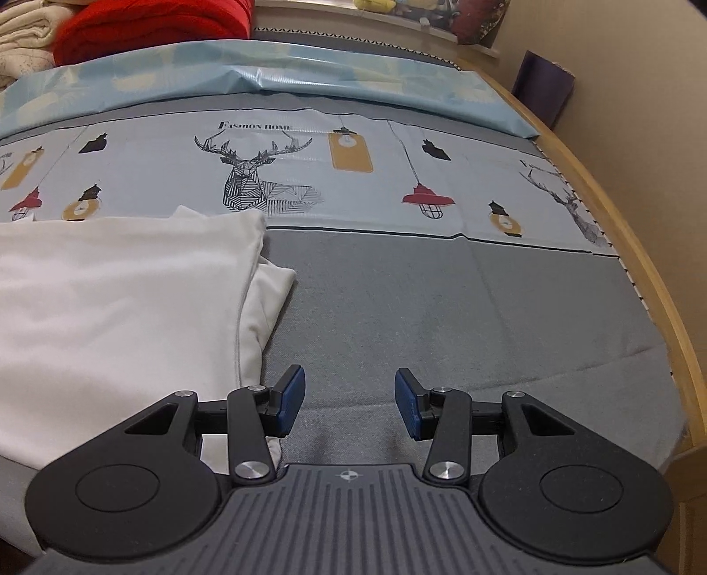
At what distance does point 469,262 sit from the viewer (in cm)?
38.2

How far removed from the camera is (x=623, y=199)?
0.765 meters

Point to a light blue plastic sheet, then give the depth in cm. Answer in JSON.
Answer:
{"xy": [264, 74], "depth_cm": 56.3}

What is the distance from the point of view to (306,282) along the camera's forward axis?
31.6 centimetres

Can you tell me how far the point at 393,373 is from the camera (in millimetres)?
280

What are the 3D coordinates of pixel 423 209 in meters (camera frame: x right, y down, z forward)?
(0.095, -0.118, 0.423)

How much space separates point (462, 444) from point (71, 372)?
11.74 inches

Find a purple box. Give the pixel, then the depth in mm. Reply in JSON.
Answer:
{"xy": [548, 84], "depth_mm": 873}

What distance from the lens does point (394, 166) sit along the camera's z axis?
474 millimetres

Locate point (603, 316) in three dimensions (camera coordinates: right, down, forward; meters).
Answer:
(0.371, 0.026, 0.387)

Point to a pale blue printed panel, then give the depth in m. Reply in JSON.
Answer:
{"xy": [353, 176], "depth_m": 0.436}

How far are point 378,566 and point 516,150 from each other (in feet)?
2.648

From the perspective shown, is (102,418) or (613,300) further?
(613,300)

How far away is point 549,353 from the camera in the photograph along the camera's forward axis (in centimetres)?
32.8

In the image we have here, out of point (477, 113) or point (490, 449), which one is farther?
point (477, 113)

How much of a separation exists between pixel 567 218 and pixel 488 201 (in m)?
0.196

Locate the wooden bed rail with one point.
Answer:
(640, 265)

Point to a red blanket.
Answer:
(150, 22)

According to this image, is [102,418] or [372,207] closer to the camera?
[102,418]

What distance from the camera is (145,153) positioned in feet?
1.291

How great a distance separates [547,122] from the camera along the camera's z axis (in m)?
0.979

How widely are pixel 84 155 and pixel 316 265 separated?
45.7 centimetres
